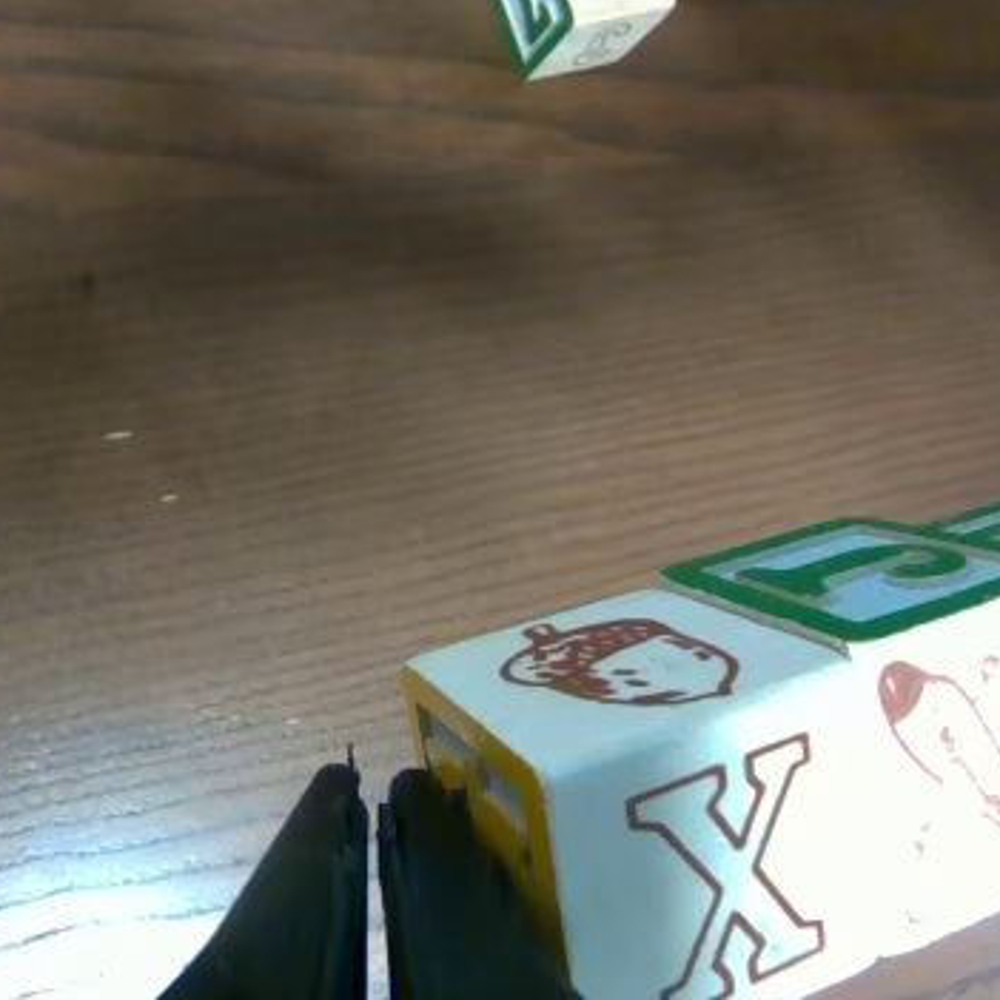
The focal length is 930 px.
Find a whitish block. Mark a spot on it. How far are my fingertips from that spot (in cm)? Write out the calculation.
Where the fingertips would meet: pixel (371, 817), depth ≈ 9.5 cm
Whitish block: pixel (579, 18), depth ≈ 21.6 cm
Forward = object depth − fingertip depth = 21.6 − 9.5 = 12.1 cm
Right of the fingertips ≈ 4.8 cm
Down from the fingertips ≈ -14.4 cm
Distance = √(forward² + right² + down²) = √(12.1² + 4.8² + (-14.4)²) = 19.4 cm
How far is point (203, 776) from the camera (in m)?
0.20
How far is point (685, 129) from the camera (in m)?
0.26
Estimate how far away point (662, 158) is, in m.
0.25
